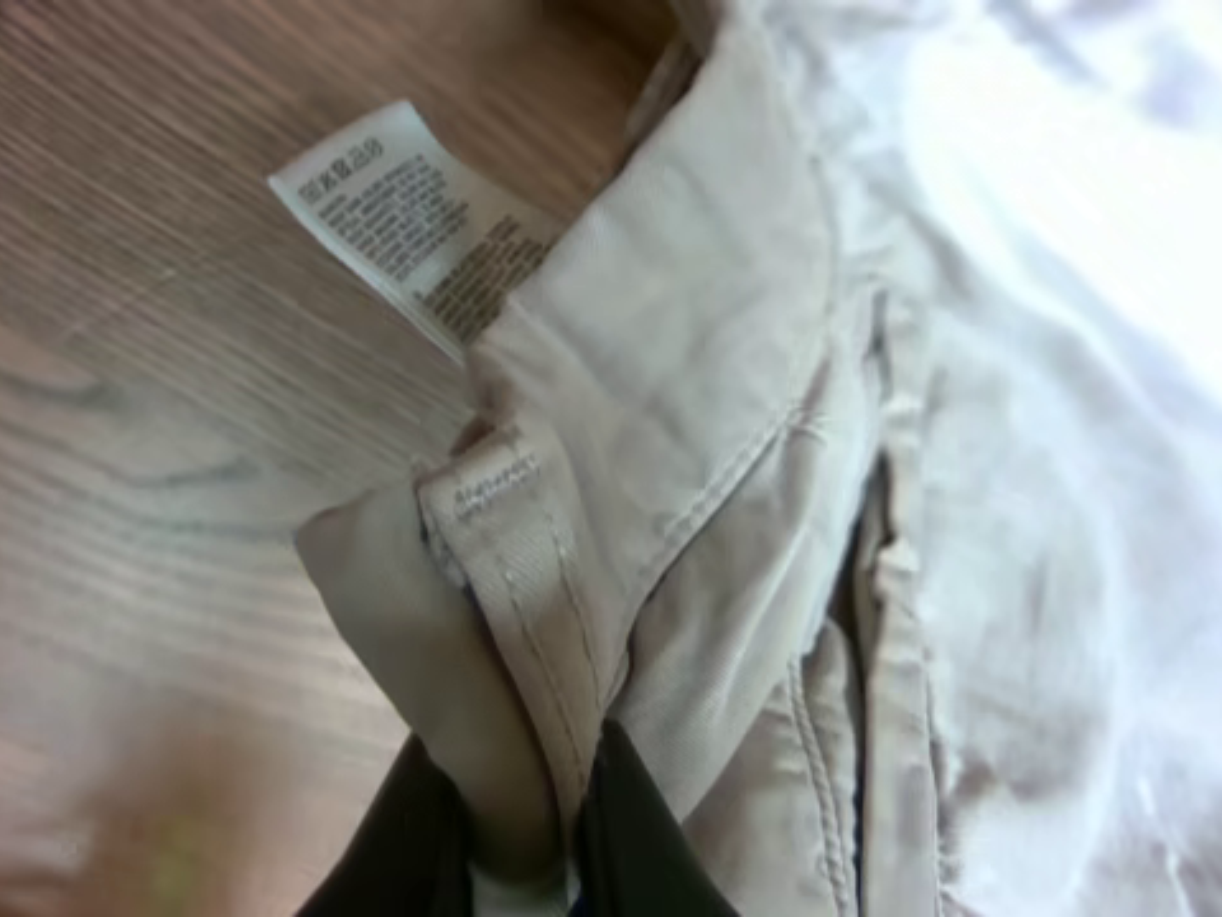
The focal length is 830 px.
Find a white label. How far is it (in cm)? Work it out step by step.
Location: (444, 240)
Opposite edges: (361, 273), (455, 158)
Span in the image = sqrt((455 - 361)^2 + (273 - 158)^2) = 149 px
Actual span ≈ 3.4 cm
Distance from the camera = focal length * actual span / span in the image = 830 * 3.4 / 149 = 18.9 cm
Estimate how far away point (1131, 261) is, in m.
0.19
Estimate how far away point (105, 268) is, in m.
0.19
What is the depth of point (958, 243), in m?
0.19
